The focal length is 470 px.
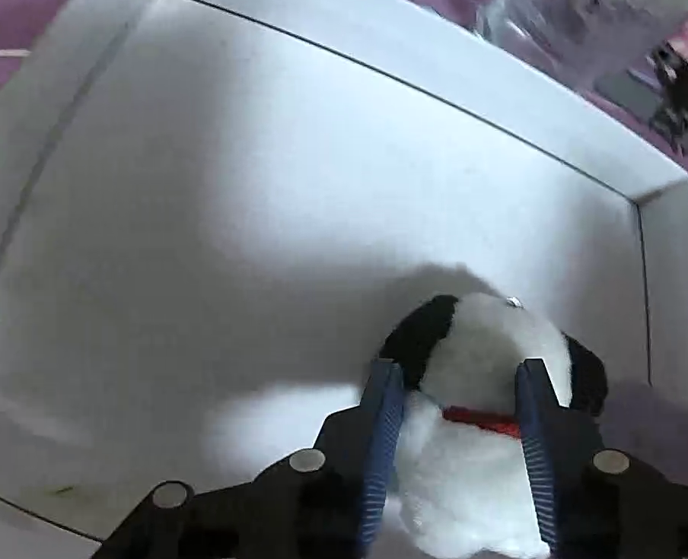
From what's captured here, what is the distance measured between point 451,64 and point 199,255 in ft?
0.390

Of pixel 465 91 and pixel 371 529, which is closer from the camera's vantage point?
pixel 371 529

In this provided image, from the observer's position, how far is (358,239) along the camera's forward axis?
0.157 metres

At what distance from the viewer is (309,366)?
0.457 ft

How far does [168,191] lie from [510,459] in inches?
4.99

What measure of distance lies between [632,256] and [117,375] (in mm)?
226

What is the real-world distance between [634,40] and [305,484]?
0.199 m

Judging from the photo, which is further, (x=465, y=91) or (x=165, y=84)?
(x=465, y=91)

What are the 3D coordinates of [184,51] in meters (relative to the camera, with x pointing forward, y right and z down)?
(0.155, -0.065, -0.083)

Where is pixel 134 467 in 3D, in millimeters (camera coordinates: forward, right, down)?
(115, -62, 52)

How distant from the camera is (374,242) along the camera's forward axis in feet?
0.519

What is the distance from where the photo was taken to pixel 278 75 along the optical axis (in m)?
0.165

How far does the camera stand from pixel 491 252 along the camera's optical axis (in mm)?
172

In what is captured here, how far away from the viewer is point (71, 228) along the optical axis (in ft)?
0.417

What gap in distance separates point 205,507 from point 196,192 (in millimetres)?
98

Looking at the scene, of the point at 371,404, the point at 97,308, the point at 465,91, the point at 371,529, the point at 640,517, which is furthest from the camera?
the point at 465,91

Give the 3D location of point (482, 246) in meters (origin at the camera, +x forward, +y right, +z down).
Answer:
(0.172, 0.053, -0.012)

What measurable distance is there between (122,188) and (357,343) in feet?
0.295

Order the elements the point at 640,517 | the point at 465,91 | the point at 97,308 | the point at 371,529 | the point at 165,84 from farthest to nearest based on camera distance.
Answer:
the point at 465,91, the point at 165,84, the point at 97,308, the point at 371,529, the point at 640,517

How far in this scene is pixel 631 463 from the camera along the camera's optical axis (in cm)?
6.8

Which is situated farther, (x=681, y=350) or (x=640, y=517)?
(x=681, y=350)

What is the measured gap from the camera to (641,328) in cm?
18.8

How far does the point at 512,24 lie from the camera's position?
0.181 m
